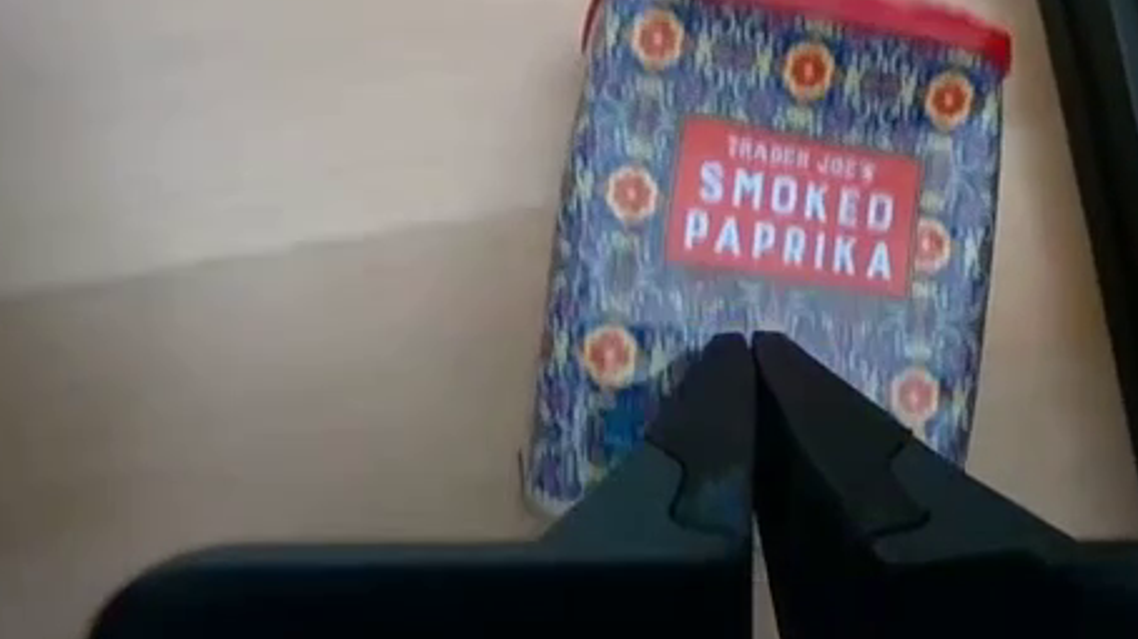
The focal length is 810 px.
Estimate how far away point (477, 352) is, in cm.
15.2
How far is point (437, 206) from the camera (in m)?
0.153
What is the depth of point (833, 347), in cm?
11.9
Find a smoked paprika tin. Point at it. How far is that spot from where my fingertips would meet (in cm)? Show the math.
Where the fingertips would meet: at (757, 373), depth ≈ 10.9 cm
Smoked paprika tin: at (780, 181), depth ≈ 12.1 cm
Ahead = object depth - fingertip depth = 12.1 - 10.9 = 1.2 cm
Right of the fingertips ≈ 0.5 cm
Down from the fingertips ≈ -2.6 cm
Straight-line distance = √(ahead² + right² + down²) = √(1.2² + 0.5² + (-2.6)²) = 2.9 cm
